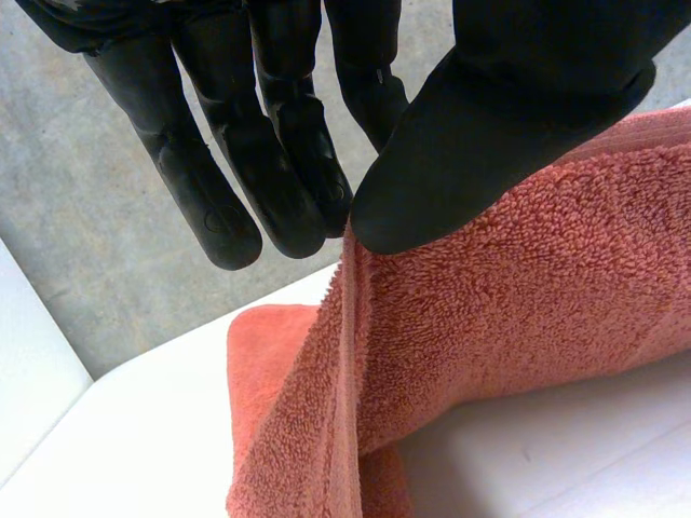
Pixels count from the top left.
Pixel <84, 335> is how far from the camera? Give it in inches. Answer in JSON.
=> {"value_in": 25.1}
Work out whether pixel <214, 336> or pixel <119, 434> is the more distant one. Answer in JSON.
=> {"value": "pixel <214, 336>"}
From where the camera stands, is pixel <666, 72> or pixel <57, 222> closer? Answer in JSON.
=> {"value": "pixel <57, 222>"}
